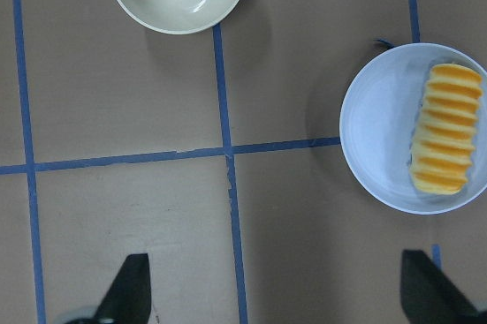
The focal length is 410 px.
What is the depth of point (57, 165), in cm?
49.7
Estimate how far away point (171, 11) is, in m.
0.494
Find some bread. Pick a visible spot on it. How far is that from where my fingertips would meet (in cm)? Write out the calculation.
Where the fingertips would meet: pixel (272, 260), depth: about 16.0 cm
Bread: pixel (445, 129), depth: about 46.3 cm
Ahead = object depth - fingertip depth = 46.3 - 16.0 = 30.3 cm
Right of the fingertips: about 21.9 cm
Down from the fingertips: about -4.0 cm
Total distance = sqrt(ahead^2 + right^2 + down^2) = sqrt(30.3^2 + 21.9^2 + (-4.0)^2) = 37.6 cm
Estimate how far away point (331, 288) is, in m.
0.498
